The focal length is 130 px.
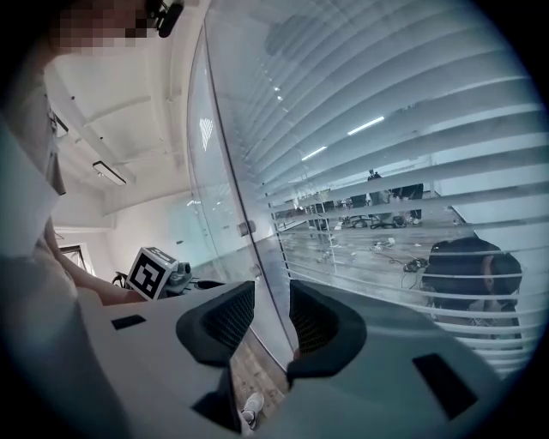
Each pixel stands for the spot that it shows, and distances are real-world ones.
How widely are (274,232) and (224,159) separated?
0.22 m

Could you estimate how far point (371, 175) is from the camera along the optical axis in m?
0.10

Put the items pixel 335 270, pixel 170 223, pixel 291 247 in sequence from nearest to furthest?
pixel 335 270 → pixel 291 247 → pixel 170 223

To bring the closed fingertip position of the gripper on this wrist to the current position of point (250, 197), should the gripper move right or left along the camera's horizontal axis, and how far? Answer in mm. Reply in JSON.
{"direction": "left", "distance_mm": 44}

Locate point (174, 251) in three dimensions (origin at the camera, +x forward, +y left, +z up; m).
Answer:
(3.373, 3.070, -1.072)

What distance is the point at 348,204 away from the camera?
128 millimetres

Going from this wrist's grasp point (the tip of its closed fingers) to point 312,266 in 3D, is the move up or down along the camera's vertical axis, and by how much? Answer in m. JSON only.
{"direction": "down", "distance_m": 0.027}

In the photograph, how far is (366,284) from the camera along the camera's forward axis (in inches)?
4.96

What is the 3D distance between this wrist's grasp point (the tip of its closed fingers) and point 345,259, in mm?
105

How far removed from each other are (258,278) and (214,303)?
0.871 ft

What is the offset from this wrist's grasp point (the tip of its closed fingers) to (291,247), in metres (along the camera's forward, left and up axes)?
(0.126, -0.039, -0.002)

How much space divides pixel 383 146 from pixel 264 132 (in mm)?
183

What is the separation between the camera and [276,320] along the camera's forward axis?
12.76 inches

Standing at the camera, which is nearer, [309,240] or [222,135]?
[309,240]

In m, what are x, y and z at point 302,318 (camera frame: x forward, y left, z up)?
(0.078, -0.021, -0.073)

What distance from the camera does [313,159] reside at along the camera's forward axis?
14.7 cm

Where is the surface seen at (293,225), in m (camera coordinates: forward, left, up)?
(0.212, -0.033, -0.015)

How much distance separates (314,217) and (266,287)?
9.40 inches

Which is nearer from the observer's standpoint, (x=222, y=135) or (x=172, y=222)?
(x=222, y=135)

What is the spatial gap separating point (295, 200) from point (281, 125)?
0.11 metres

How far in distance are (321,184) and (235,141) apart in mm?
239

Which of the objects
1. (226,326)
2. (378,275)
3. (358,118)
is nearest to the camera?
(226,326)

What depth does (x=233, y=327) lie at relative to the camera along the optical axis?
0.07m

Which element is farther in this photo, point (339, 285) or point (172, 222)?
point (172, 222)

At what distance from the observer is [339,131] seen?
0.11m

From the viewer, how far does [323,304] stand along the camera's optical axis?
63 millimetres

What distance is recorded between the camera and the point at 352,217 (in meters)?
0.13
